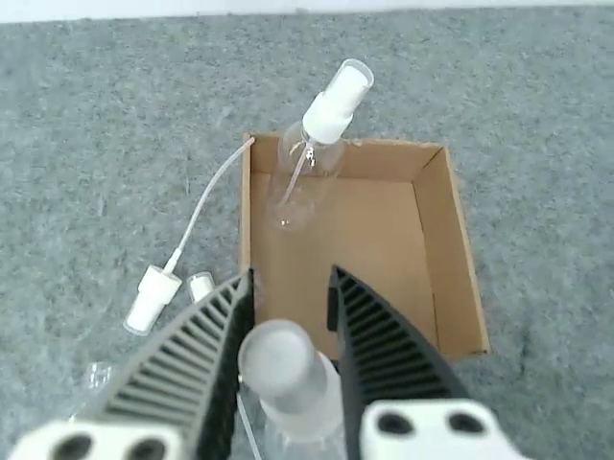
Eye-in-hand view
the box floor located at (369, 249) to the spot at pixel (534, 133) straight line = 23 centimeters
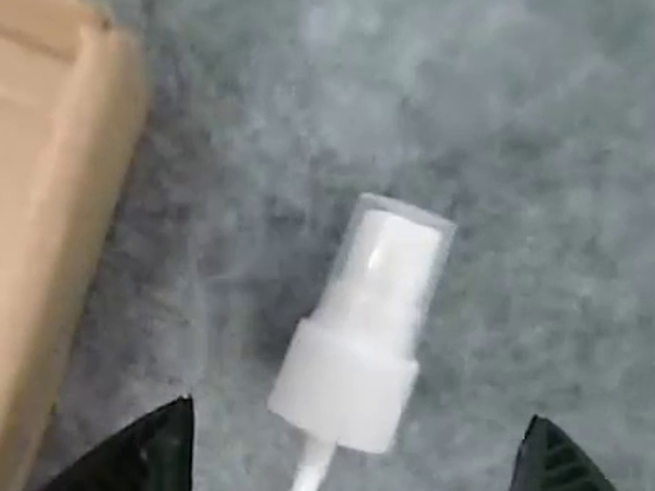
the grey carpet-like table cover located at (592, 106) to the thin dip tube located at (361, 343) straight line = 6 centimeters
